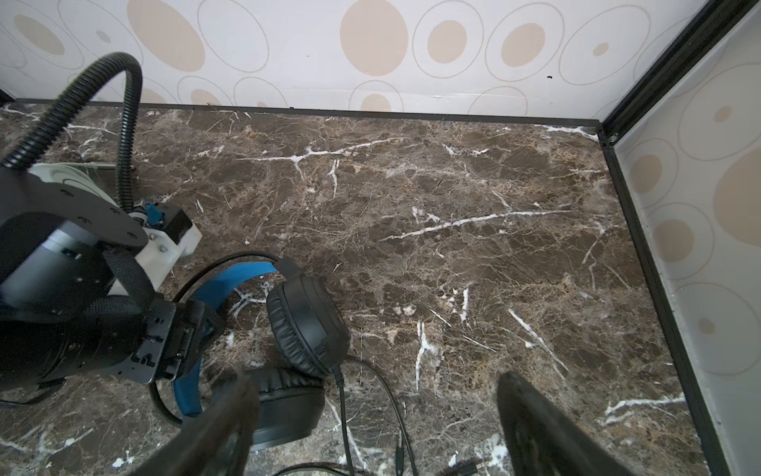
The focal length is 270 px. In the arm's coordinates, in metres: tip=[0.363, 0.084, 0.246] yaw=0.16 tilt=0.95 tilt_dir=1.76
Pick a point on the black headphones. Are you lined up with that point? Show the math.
Black headphones: pixel (306, 325)
Going straight down, the gripper lands at: (386, 384)
Error right in the image: about -0.069 m
Error up in the image: about 0.044 m
Image right, in the arm's axes = (cos(yaw), sin(yaw)) = (cos(0.16), sin(0.16)) = (0.987, 0.159)
Image up, in the arm's axes = (-sin(yaw), cos(yaw)) = (-0.159, 0.987)
Move = error right * image right + error up * image up = -0.069 * (0.987, 0.159) + 0.044 * (-0.159, 0.987) = (-0.075, 0.032) m
New position = tip + move = (0.363, 0.084) + (-0.075, 0.032) = (0.288, 0.116) m
Distance to move = sqrt((-0.075)^2 + 0.032^2) = 0.082 m
Lined up (within 0.02 m)? 0.082 >= 0.02, so no
